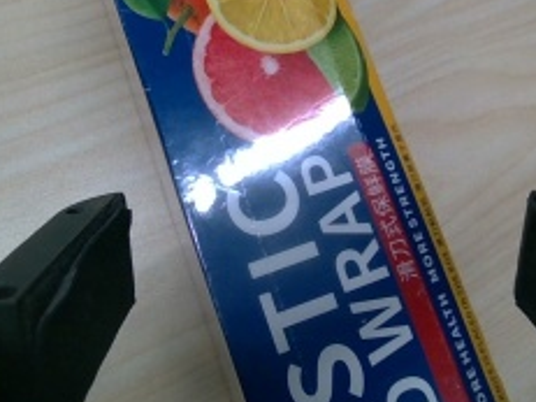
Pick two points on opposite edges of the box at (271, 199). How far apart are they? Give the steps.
Actual span ≈ 4.8 cm
Opposite edges: (188, 227), (409, 155)
Span in pixels = √((409 − 188)² + (227 − 155)²) = 232 px
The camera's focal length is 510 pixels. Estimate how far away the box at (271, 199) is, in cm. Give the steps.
Depth = focal length × actual span / span in pixels = 510 × 4.8 / 232 = 10.6 cm
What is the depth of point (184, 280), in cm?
14.3
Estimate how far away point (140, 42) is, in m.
0.100
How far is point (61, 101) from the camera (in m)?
0.147
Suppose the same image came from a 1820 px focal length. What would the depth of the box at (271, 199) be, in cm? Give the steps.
Depth = focal length × actual span / span in pixels = 1820 × 4.8 / 232 = 37.7 cm
